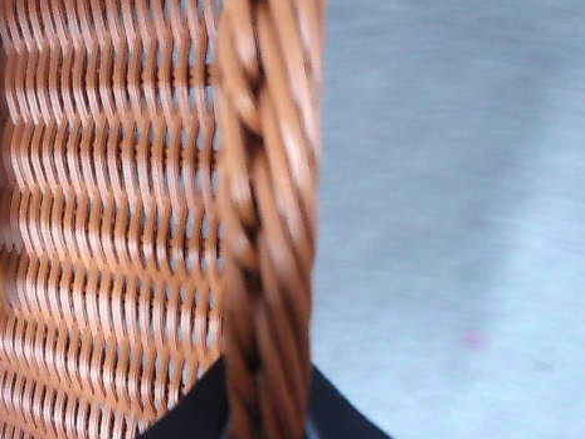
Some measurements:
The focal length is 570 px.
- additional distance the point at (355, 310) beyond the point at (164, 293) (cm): 10.8
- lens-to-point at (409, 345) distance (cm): 29.5
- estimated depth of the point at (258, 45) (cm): 8.6
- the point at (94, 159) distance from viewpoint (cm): 19.1
